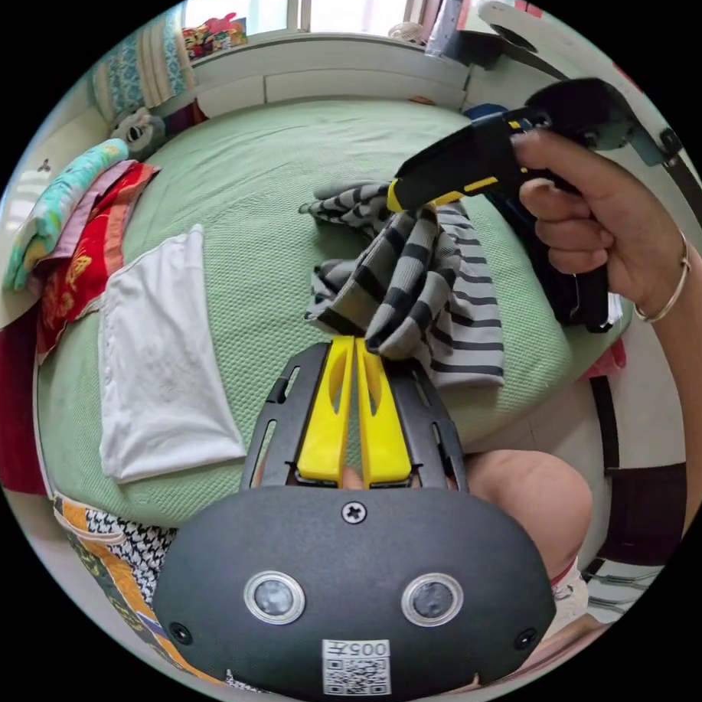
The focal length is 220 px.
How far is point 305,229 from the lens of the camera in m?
0.304

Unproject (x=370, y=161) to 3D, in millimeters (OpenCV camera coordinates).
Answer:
(42, -429, 378)

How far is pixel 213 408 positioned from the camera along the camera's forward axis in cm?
22.7

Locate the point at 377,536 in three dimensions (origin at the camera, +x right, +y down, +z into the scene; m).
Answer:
(0.006, 0.046, 0.041)

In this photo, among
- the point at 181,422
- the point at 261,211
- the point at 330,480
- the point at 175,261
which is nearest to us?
the point at 330,480

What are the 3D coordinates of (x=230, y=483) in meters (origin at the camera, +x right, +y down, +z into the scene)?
(-0.152, 0.164, 0.215)

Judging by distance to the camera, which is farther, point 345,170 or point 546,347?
point 345,170

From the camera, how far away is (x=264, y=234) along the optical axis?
0.967 feet

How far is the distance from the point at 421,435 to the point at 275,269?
0.284 metres

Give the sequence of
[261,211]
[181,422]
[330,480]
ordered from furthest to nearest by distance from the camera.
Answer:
[261,211] > [181,422] > [330,480]

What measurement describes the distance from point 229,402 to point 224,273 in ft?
0.595

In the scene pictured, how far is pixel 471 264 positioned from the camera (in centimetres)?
29.6

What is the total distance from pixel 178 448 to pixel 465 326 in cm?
42.4

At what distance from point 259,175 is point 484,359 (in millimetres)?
548

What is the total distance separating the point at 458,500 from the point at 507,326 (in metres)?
0.332

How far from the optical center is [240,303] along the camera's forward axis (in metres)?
0.263

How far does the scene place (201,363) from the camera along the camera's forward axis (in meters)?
0.229

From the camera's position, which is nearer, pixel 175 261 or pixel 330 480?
pixel 330 480

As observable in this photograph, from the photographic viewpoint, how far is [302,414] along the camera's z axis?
0.258ft

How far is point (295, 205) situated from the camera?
319mm

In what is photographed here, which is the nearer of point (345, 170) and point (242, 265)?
point (242, 265)

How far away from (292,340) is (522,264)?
1.444ft

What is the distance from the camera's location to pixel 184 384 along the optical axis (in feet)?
0.748
